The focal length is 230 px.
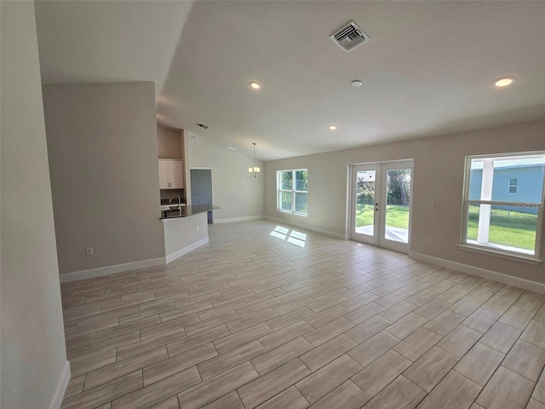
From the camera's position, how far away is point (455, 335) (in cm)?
225

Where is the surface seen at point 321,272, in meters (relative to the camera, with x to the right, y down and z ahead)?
(0.83, 1.14, 3.82)

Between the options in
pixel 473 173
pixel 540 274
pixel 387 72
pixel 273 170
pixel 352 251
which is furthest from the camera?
pixel 273 170

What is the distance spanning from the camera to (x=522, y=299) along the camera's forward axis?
9.64ft

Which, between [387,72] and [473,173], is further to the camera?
[473,173]

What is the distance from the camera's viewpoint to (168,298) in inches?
117

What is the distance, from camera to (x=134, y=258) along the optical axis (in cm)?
394

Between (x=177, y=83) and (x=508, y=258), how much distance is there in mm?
5890

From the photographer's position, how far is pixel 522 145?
3.15m

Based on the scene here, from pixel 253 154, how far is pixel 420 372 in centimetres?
751

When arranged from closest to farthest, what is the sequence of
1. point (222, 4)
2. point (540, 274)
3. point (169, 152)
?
1. point (222, 4)
2. point (540, 274)
3. point (169, 152)

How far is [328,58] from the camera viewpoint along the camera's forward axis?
2551 millimetres

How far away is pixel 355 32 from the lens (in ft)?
6.97

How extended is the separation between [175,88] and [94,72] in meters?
1.21

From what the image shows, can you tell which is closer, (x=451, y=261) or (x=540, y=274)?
(x=540, y=274)

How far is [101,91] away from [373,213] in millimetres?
5720

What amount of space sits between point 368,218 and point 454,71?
3.60m

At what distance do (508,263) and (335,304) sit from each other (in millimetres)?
2811

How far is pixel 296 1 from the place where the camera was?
6.36 ft

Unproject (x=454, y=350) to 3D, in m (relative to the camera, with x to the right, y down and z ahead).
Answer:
(1.64, 1.32, 2.04)

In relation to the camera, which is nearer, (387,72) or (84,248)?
(387,72)

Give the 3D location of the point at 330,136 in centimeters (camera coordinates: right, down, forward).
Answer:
(129, -150, 502)

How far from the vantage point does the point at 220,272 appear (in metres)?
3.85
